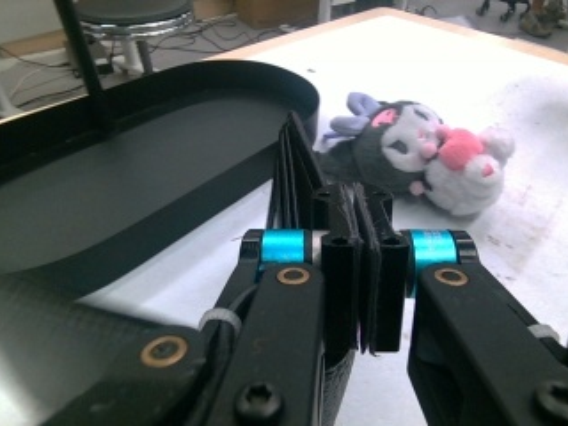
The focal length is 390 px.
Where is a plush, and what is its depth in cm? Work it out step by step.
Position in the image: (398, 151)
Endpoints: (333, 128), (503, 179)
Size in pixels = sqrt((503 - 333)^2 + (179 - 128)^2) = 177 px
Physical size: about 11.5 cm
Distance = focal length * physical size / size in pixels = 390 * 11.5 / 177 = 25.3 cm
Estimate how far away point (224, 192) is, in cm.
24.8
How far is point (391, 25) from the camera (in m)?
0.58
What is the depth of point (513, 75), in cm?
45.6
